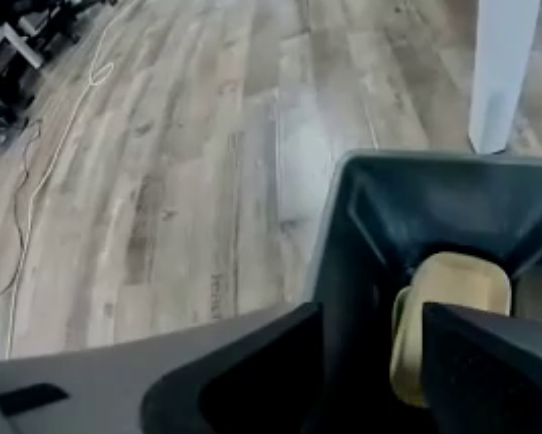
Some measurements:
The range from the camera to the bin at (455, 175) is 19.4 centimetres.
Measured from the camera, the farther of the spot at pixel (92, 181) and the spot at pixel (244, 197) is the spot at pixel (92, 181).
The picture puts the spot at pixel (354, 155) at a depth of 21.8 centimetres.
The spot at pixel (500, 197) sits 19.4 centimetres from the camera.
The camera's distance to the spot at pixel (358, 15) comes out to 71.9 centimetres.
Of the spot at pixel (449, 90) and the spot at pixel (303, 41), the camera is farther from the spot at pixel (303, 41).
